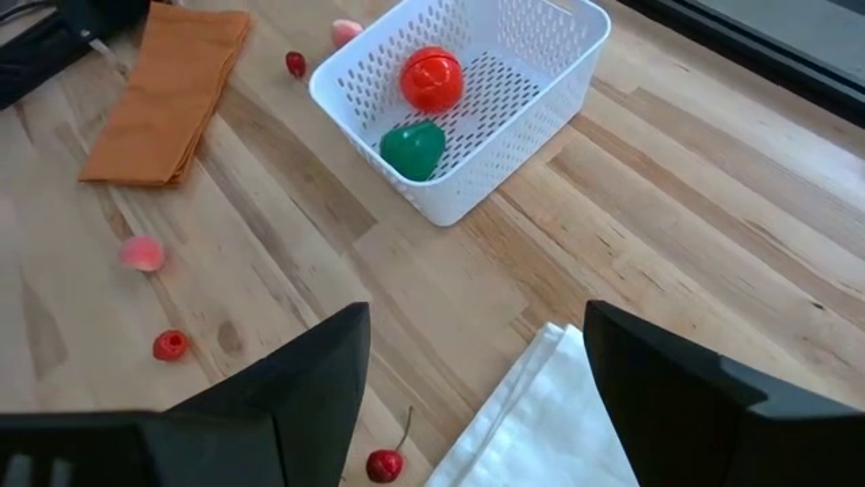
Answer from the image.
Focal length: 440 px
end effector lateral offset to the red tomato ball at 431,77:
Left 0.7 inches.
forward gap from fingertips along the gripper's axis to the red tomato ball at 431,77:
11.6 inches.
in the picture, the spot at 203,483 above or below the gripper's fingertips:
Below.
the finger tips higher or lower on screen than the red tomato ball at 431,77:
Lower.
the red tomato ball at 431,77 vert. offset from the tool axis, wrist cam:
Up 2.3 inches.
